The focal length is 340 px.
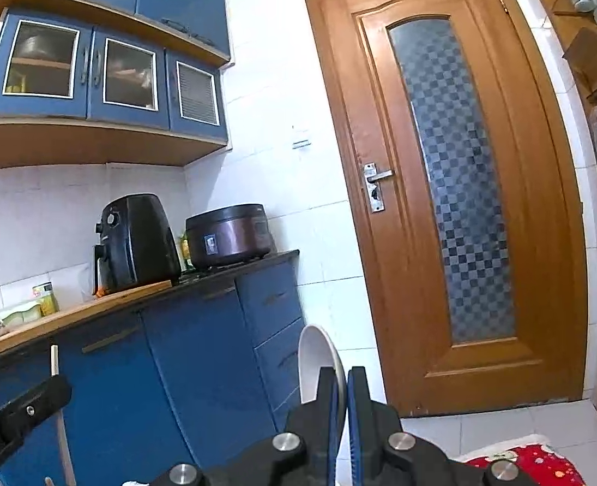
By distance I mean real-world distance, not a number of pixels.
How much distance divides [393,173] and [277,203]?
497mm

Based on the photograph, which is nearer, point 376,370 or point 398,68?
point 398,68

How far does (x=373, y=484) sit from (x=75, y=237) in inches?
49.98

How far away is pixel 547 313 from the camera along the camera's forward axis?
0.963 m

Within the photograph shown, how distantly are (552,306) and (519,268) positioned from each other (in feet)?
0.654

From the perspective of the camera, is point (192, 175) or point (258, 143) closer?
point (258, 143)

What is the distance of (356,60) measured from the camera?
3.864ft

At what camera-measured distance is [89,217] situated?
1.087 meters

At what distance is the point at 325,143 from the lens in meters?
1.289

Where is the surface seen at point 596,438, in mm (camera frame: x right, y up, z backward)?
(1020, -639, -652)

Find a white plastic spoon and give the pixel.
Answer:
[317, 366]

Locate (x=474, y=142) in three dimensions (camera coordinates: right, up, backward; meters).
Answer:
(0.611, 0.382, -1.043)

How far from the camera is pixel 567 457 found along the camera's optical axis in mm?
651

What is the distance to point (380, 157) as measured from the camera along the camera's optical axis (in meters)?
1.182

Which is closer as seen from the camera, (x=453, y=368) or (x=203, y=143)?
(x=453, y=368)

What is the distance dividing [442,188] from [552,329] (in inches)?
26.78

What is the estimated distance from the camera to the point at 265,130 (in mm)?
1394

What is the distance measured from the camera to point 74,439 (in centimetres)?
44.8
